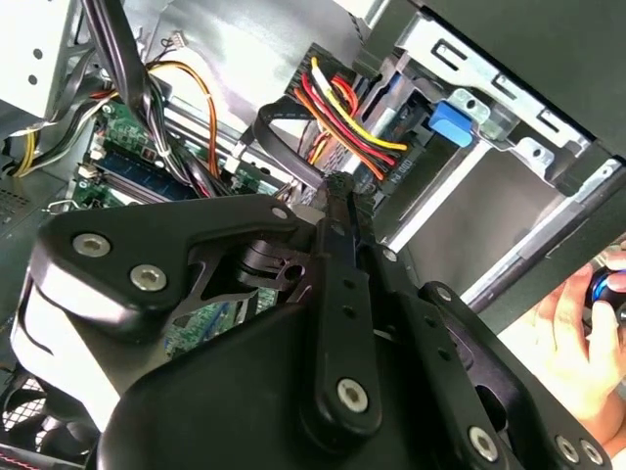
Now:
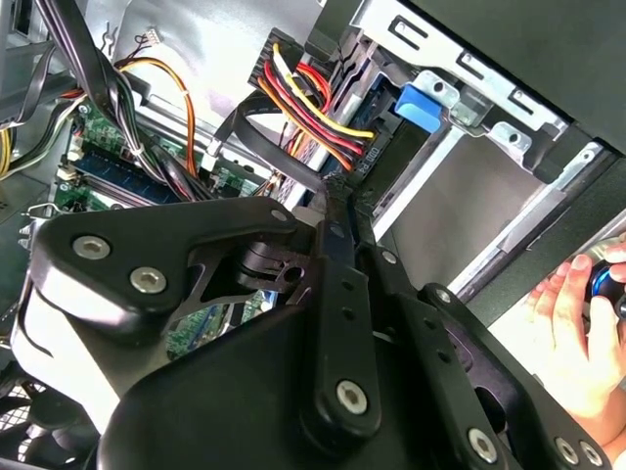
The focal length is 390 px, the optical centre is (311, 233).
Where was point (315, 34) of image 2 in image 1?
[363, 54]
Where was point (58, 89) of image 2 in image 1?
[87, 90]
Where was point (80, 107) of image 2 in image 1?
[104, 107]
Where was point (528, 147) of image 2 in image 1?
[551, 162]
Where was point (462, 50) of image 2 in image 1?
[497, 72]
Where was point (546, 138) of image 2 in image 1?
[568, 154]
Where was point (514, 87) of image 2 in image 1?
[544, 107]
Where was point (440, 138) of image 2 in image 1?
[468, 151]
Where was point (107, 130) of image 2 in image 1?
[128, 130]
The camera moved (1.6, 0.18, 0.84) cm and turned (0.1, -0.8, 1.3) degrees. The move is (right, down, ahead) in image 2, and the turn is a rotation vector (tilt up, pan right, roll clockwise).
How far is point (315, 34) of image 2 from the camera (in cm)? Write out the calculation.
In image 1: (363, 54)
Lens distortion: small
With the camera's turn undone = (363, 54) rotated by (-0.1, 0.8, -1.3) degrees = (364, 53)
Shift in x = 364 - 315 = 49 px
Pixels from centre = 364 - 311 = 53 px
Depth = (focal length * move right - pixels from centre * move ahead) / shift = (390 * 1.6 - 53 * 0.84) / 49 = (624 - 44.52) / 49 = 579.48 / 49 = 11.8 cm
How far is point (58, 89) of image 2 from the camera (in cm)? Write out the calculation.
In image 1: (87, 90)
Lens distortion: small
With the camera's turn undone = (87, 90) rotated by (-0.1, 0.8, -1.3) degrees = (91, 97)
Shift in x = 91 - 58 = 33 px
Pixels from centre = 91 - 311 = -220 px
Depth = (focal length * move right - pixels from centre * move ahead) / shift = (390 * 1.6 - (-220) * 0.84) / 33 = (624 - (-184.8)) / 33 = 808.8 / 33 = 24.5 cm
